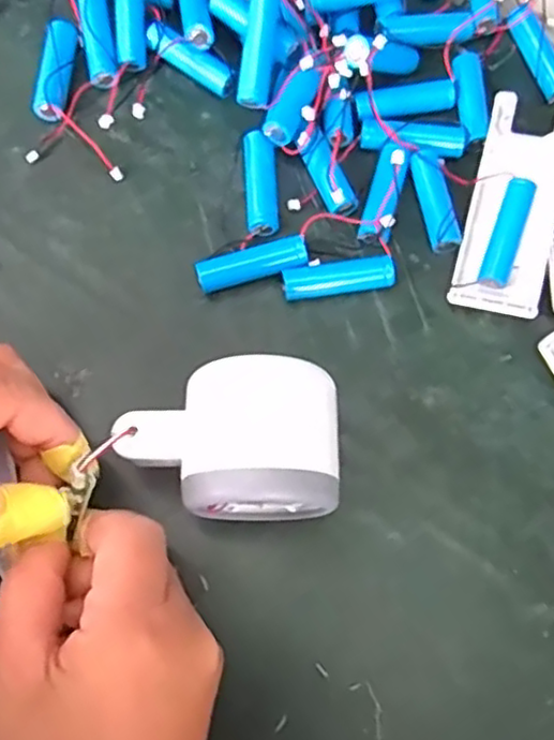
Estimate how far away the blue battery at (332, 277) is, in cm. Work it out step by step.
Opposite edges: (283, 286), (395, 270)
True span ~ 5.2 cm
Span in pixels = sqrt((395 - 283)**2 + (286 - 270)**2) = 113 px
Focal length ~ 700 px
Distance = focal length * true span / span in pixels = 700 * 5.2 / 113 = 32.2 cm
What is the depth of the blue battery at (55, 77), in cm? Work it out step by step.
Opposite edges: (66, 20), (45, 122)
True span ~ 5.1 cm
Span in pixels = sqrt((66 - 45)**2 + (122 - 20)**2) = 104 px
Distance = focal length * true span / span in pixels = 700 * 5.1 / 104 = 34.3 cm
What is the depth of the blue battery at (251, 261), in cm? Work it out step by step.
Opposite edges: (197, 280), (306, 249)
True span ~ 5.2 cm
Span in pixels = sqrt((306 - 197)**2 + (280 - 249)**2) = 113 px
Distance = focal length * true span / span in pixels = 700 * 5.2 / 113 = 32.2 cm
